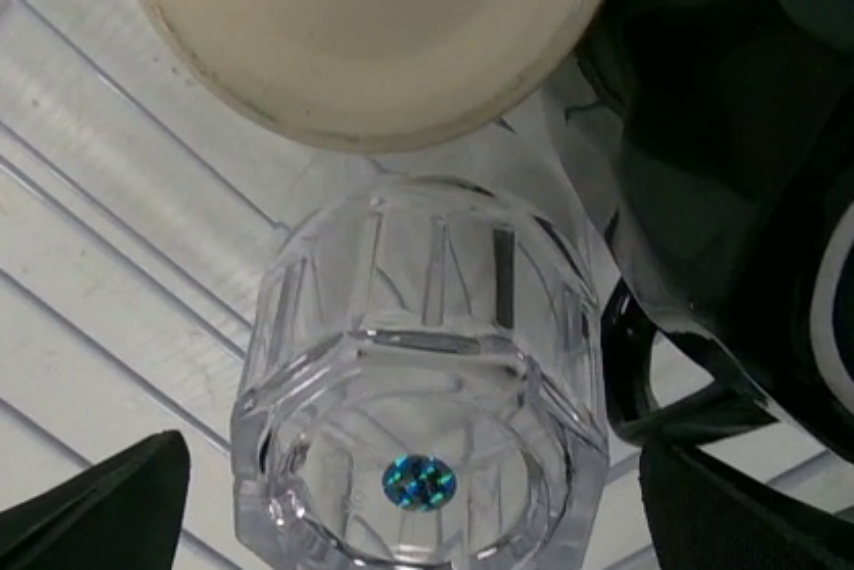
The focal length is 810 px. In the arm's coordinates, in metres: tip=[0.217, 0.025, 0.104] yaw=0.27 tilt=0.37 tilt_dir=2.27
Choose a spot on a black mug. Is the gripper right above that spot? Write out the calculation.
Black mug: at (820, 41)
Spot straight below the gripper: (409, 432)
Offset right in the picture ≈ 0.049 m
Offset up in the picture ≈ 0.076 m
Picture right, in the arm's axes = (cos(yaw), sin(yaw)) = (cos(0.27), sin(0.27)) = (0.964, 0.267)
Picture up, in the arm's axes = (-sin(yaw), cos(yaw)) = (-0.267, 0.964)
Move = offset right × picture right + offset up × picture up = 0.049 × (0.964, 0.267) + 0.076 × (-0.267, 0.964) = (0.027, 0.086) m
Target = tip + move = (0.217, 0.025) + (0.027, 0.086) = (0.244, 0.111) m
Length of the move = √(0.027² + 0.086²) = 0.090 m
Lined up (within 0.02 m)? 0.090 ≥ 0.02, so no
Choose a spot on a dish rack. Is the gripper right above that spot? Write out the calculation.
Dish rack: at (13, 109)
Spot straight below the gripper: (409, 432)
Offset right in the picture ≈ -0.132 m
Offset up in the picture ≈ 0.029 m
Picture right, in the arm's axes = (cos(yaw), sin(yaw)) = (cos(0.27), sin(0.27)) = (0.964, 0.267)
Picture up, in the arm's axes = (-sin(yaw), cos(yaw)) = (-0.267, 0.964)
Move = offset right × picture right + offset up × picture up = -0.132 × (0.964, 0.267) + 0.029 × (-0.267, 0.964) = (-0.135, -0.007) m
Target = tip + move = (0.217, 0.025) + (-0.135, -0.007) = (0.082, 0.018) m
Length of the move = √((-0.135)² + (-0.007)²) = 0.135 m
Lined up (within 0.02 m)? 0.135 ≥ 0.02, so no
